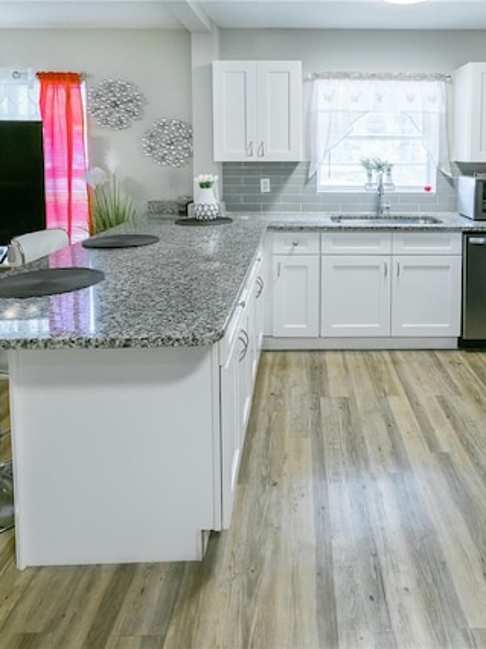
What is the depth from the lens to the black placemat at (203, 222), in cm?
498.4
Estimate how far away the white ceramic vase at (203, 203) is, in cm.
503.3
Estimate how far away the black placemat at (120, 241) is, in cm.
395.9
